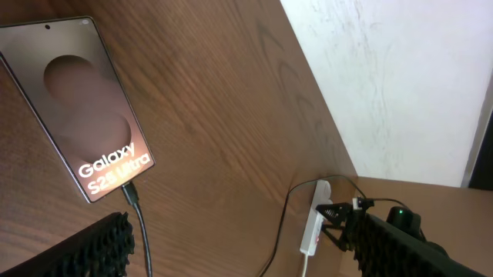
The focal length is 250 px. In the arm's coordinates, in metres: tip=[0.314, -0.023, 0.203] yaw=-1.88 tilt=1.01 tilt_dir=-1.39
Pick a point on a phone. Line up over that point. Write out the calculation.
Phone: at (54, 52)
Spot straight below the gripper: (50, 168)
Error right in the image ≈ 0.002 m
Error up in the image ≈ 0.100 m
Image right, in the arm's axes = (cos(yaw), sin(yaw)) = (cos(-1.88), sin(-1.88)) = (-0.304, -0.953)
Image up, in the arm's axes = (-sin(yaw), cos(yaw)) = (0.953, -0.304)
Move = error right · image right + error up · image up = 0.002 · (-0.304, -0.953) + 0.100 · (0.953, -0.304) = (0.095, -0.032) m
Goal = tip + move = (0.314, -0.023) + (0.095, -0.032) = (0.409, -0.055) m
Length of the move = √(0.095² + (-0.032)²) = 0.100 m
Lined up to begin with (within 0.02 m)? 0.100 ≥ 0.02, so no
